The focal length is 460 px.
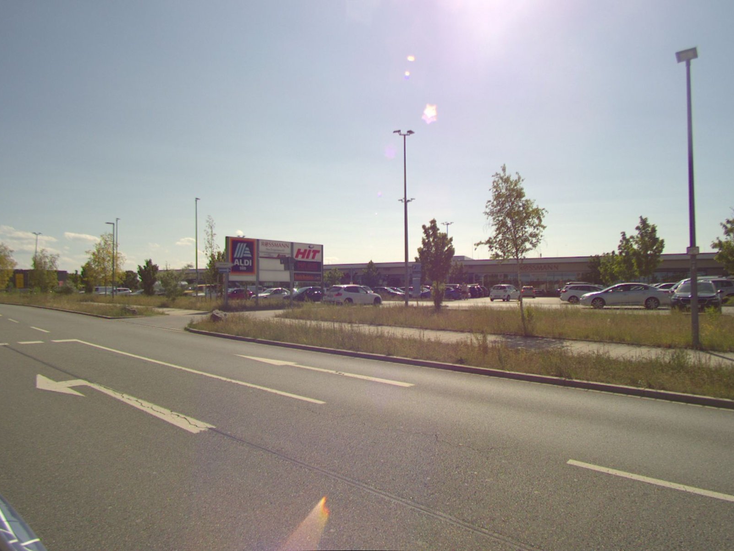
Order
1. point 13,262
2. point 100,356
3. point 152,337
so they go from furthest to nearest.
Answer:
point 13,262 → point 152,337 → point 100,356

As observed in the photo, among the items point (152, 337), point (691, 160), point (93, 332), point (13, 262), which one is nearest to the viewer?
point (691, 160)

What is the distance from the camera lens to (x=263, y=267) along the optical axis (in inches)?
1217

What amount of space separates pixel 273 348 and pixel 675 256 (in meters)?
75.4

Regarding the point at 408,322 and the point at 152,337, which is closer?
the point at 152,337

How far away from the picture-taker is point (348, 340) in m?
11.9

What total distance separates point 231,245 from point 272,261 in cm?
319

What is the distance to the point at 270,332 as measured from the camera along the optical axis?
48.7 ft

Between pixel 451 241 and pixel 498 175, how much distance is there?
30.0 feet

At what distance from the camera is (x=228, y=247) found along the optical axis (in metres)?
29.1

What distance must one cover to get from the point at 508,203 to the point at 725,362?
8895mm

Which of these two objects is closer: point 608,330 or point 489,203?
point 608,330

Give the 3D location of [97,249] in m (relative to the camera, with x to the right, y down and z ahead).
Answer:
(-28.17, -2.65, 47.14)

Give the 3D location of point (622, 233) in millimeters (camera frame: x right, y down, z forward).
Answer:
(22226, -3596, 40347)

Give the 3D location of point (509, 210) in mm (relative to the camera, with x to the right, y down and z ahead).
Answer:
(5096, -2264, 16526)

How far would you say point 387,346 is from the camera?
11.6 m

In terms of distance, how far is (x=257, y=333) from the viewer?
45.4 feet

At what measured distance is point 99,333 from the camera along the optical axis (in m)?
15.9

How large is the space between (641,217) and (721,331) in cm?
2363

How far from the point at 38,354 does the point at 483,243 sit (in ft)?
43.0

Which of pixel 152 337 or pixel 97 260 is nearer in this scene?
pixel 152 337

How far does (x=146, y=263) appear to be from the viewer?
52997mm

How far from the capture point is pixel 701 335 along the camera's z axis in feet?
37.3
